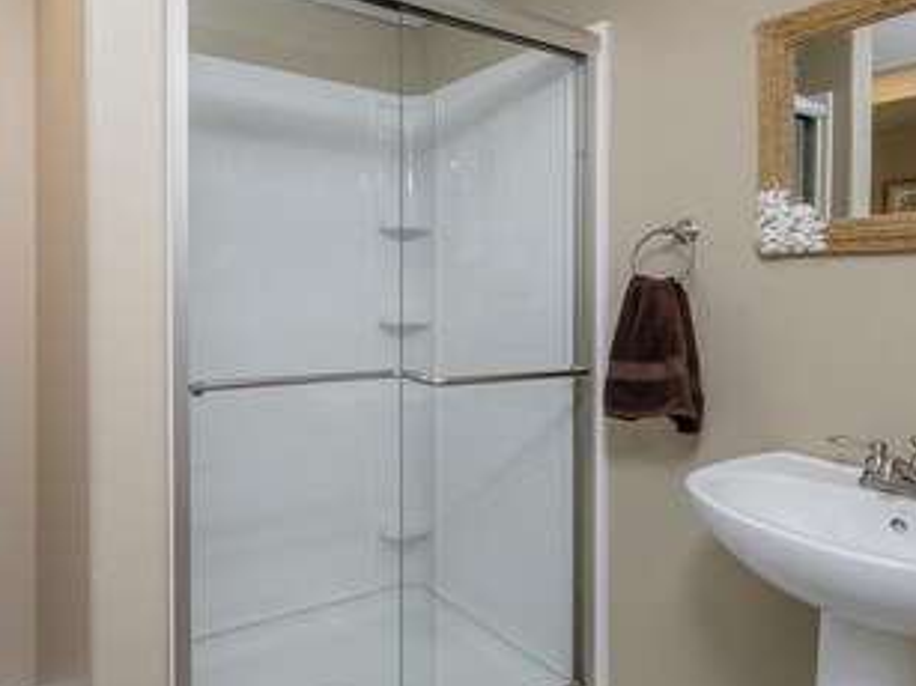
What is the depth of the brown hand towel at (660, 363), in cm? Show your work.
Endpoints: (677, 278), (677, 431)
Real size ≈ 36.4 cm
Apparent size = 431 - 278 = 153 px
Focal length ≈ 700 px
Depth = focal length * real size / apparent size = 700 * 36.4 / 153 = 166.5 cm
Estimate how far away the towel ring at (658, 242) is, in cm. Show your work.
Endpoints: (629, 253), (696, 253)
Real size ≈ 16.2 cm
Apparent size = 696 - 629 = 67 px
Depth = focal length * real size / apparent size = 700 * 16.2 / 67 = 169.3 cm
